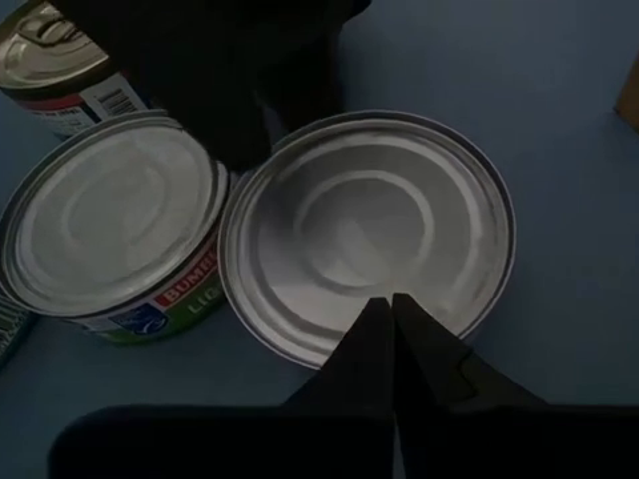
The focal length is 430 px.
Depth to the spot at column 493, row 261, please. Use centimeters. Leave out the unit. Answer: 11.3
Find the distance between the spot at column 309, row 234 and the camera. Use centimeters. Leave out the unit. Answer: 13.6
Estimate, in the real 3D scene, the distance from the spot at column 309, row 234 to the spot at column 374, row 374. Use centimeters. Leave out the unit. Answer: 7.5
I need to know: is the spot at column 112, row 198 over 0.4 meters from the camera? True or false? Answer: False.
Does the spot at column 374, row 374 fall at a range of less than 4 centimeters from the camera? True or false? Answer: False.
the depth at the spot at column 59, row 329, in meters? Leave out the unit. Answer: 0.181
